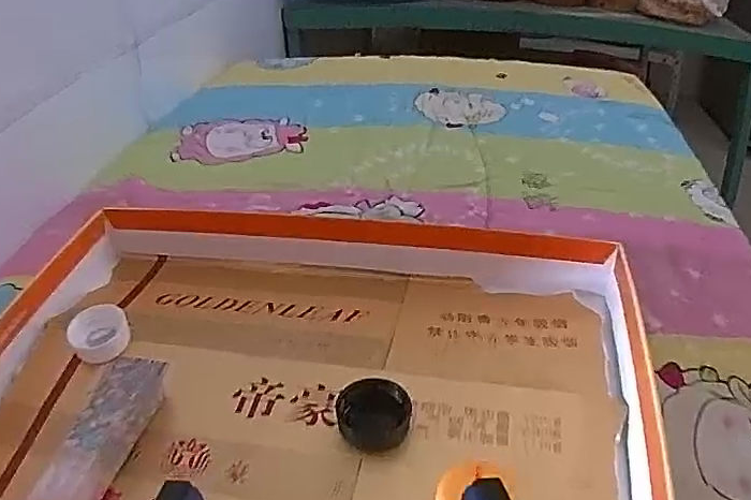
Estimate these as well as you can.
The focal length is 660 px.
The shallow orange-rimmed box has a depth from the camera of 33.6 cm.
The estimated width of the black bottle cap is 3.0 cm.
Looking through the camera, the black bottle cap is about 26.4 cm away.
